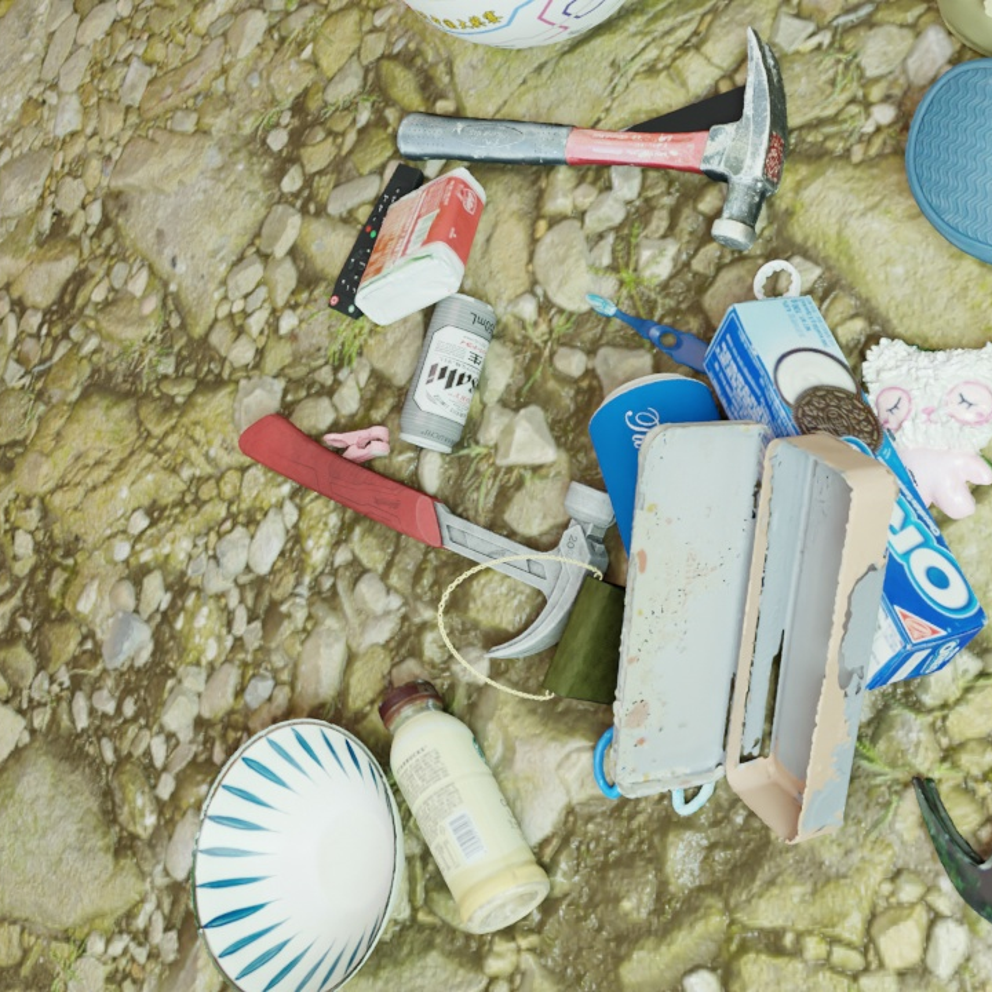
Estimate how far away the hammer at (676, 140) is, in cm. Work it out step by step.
Opposite edges: (401, 155), (777, 62)
Real span across the line of sight ≈ 27.2 cm
Apparent span = √((777 - 401)² + (155 - 62)²) = 387 px
Focal length ≈ 1260 px
Depth = focal length × real span / apparent span = 1260 × 27.2 / 387 = 88.6 cm
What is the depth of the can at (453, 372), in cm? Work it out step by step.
Opposite edges: (470, 296), (424, 449)
Real span across the line of sight ≈ 11.1 cm
Apparent span = √((470 - 424)² + (449 - 296)²) = 160 px
Depth = focal length × real span / apparent span = 1260 × 11.1 / 160 = 87.4 cm
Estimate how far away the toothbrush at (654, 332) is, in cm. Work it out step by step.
Opposite edges: (591, 307), (705, 355)
Real span across the line of sight ≈ 8.1 cm
Apparent span = √((705 - 591)² + (355 - 307)²) = 124 px
Depth = focal length × real span / apparent span = 1260 × 8.1 / 124 = 82.3 cm
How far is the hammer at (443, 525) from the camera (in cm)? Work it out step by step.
Opposite edges: (238, 439), (612, 523)
Real span across the line of sight ≈ 26.4 cm
Apparent span = √((612 - 238)² + (523 - 439)²) = 383 px
Depth = focal length × real span / apparent span = 1260 × 26.4 / 383 = 86.9 cm
